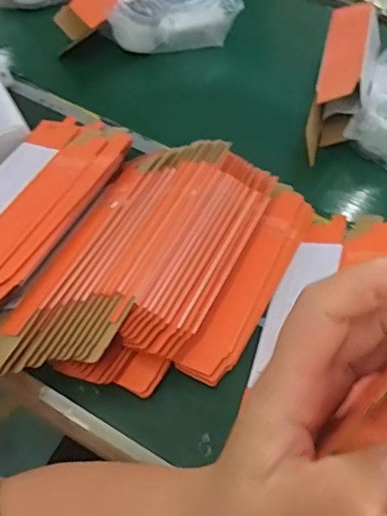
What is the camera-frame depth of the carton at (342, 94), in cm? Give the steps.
Opposite edges: (348, 5), (311, 167)
Real span parallel to the image plane ≈ 21.2 cm
Apparent span = √((348 - 311)² + (167 - 5)²) = 166 px
Focal length ≈ 530 px
Depth = focal length · real span / apparent span = 530 · 21.2 / 166 = 67.7 cm
